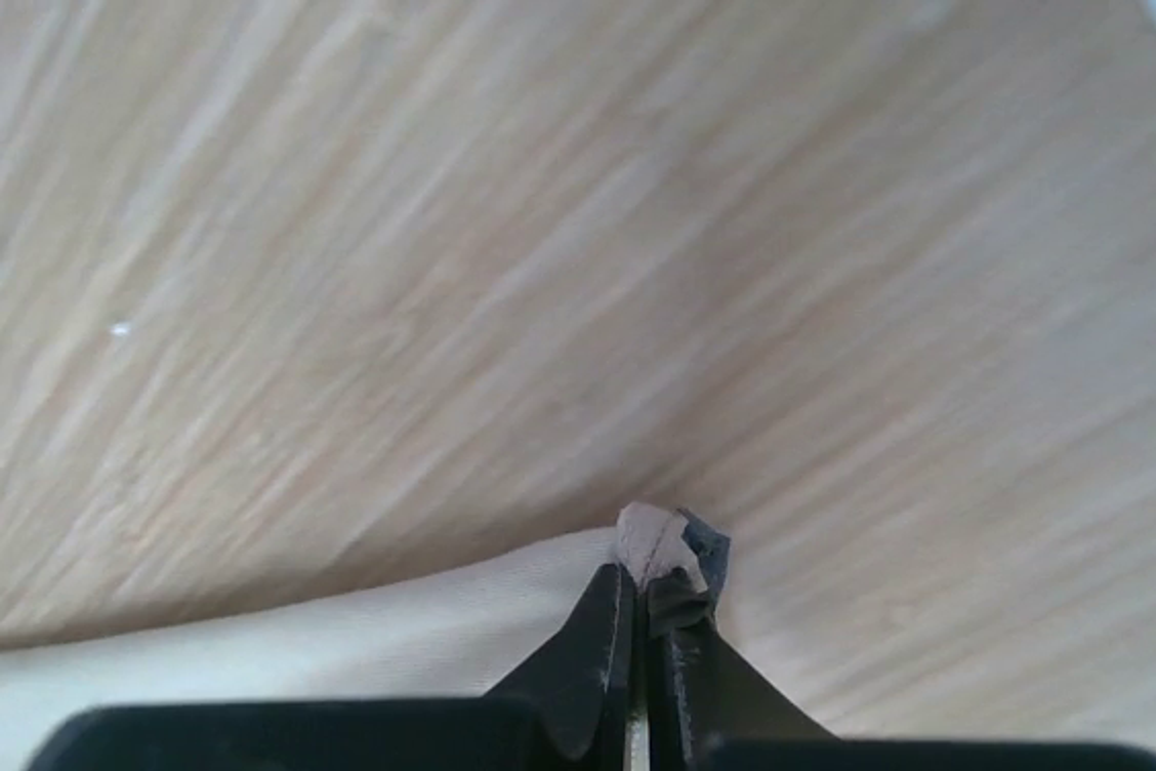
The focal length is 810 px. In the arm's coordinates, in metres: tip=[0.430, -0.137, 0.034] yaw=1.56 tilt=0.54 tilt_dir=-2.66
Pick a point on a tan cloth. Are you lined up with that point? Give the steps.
Tan cloth: pixel (310, 638)
Going straight down, the gripper lands at: (660, 561)
Gap right in the picture ≈ -0.091 m
Gap up in the picture ≈ -0.037 m
Picture right, in the arm's axes = (cos(yaw), sin(yaw)) = (cos(1.56), sin(1.56)) = (0.011, 1.000)
Picture up, in the arm's axes = (-sin(yaw), cos(yaw)) = (-1.000, 0.011)
Move = gap right · picture right + gap up · picture up = -0.091 · (0.011, 1.000) + (-0.037) · (-1.000, 0.011) = (0.036, -0.091) m
New position = tip + move = (0.430, -0.137) + (0.036, -0.091) = (0.466, -0.228) m
Distance to move = √(0.036² + (-0.091)²) = 0.098 m
Lined up (within 0.02 m)? 0.098 ≥ 0.02, so no
